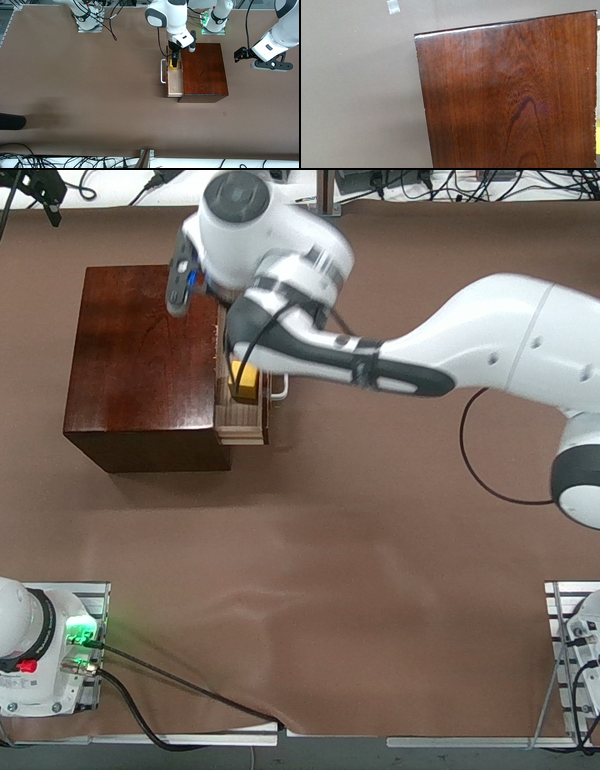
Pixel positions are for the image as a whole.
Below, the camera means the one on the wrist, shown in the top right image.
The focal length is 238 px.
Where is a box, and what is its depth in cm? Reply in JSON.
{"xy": [514, 114], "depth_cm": 35.8}
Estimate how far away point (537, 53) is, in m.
0.338
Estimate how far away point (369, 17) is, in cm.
54.1
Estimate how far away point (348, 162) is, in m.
0.618
